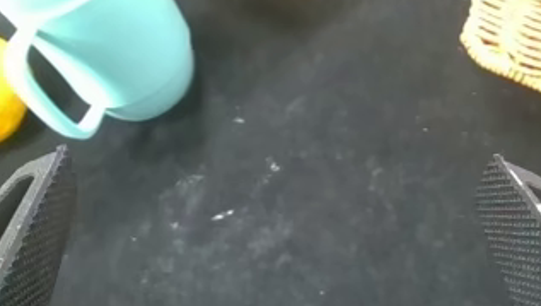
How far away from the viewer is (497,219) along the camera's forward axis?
11.9 centimetres

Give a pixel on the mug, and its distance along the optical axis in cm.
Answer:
(103, 12), 25.8 cm

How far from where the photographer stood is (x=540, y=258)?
0.332 feet

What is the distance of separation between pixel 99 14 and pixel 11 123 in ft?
0.415

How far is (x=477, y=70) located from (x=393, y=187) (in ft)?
0.250

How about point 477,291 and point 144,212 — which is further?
point 144,212

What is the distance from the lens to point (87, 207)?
30.6 cm

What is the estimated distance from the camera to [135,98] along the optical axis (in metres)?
0.306

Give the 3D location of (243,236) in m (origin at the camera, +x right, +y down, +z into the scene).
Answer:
(-0.014, 0.042, 0.272)

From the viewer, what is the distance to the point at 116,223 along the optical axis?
29.5cm

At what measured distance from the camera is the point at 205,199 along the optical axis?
0.289m

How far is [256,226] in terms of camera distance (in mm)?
274

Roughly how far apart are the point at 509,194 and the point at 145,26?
0.212m

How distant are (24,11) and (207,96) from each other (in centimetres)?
10.7

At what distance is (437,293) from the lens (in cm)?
23.5

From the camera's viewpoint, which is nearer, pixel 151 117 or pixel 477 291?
pixel 477 291

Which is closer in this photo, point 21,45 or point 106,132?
point 21,45

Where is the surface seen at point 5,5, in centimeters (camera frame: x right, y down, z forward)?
(-12.7, -7.0, 26.4)
